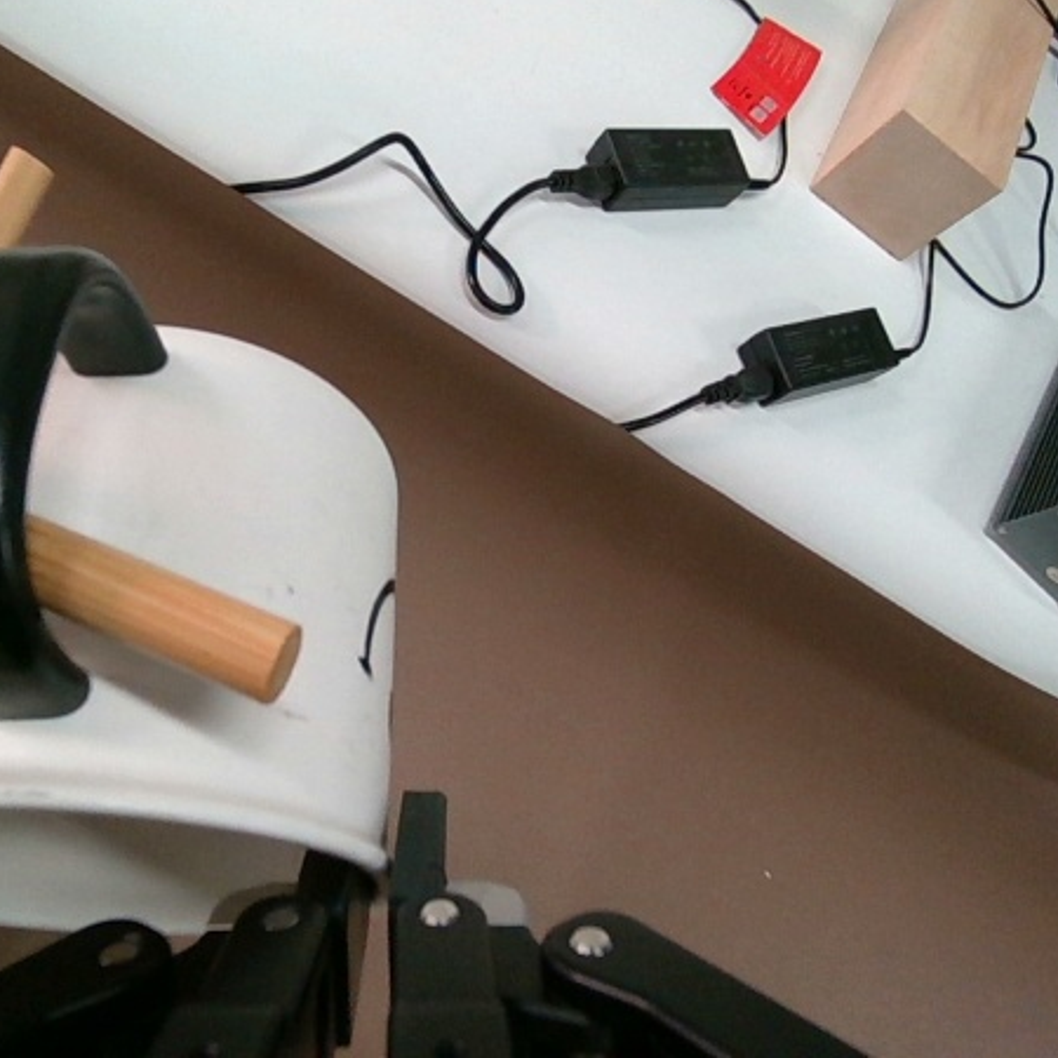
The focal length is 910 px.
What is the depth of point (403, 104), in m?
0.565
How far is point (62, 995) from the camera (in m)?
0.101
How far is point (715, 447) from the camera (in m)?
0.579
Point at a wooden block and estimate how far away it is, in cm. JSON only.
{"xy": [929, 71], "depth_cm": 62.9}
